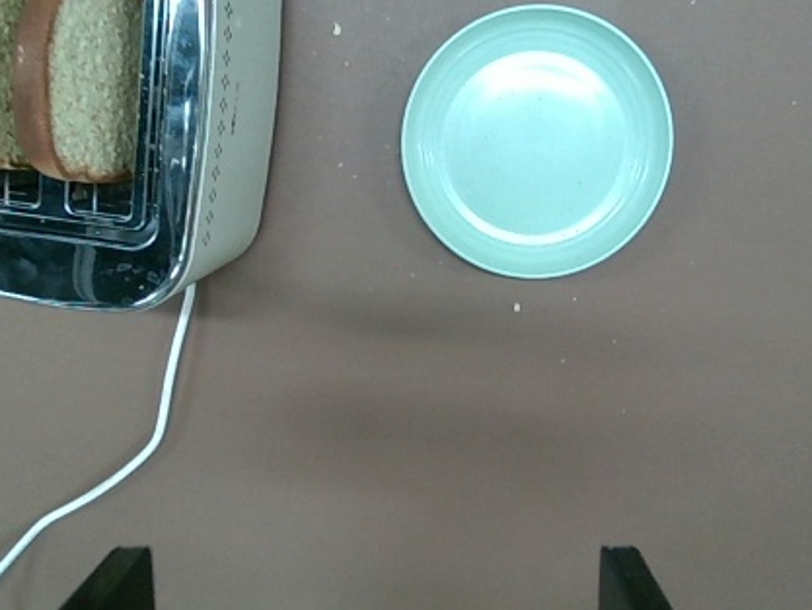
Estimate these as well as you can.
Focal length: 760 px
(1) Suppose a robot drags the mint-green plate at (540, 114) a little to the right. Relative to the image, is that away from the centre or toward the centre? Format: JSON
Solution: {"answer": "away from the centre"}
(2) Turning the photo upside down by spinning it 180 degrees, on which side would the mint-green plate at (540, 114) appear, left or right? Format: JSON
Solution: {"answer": "left"}
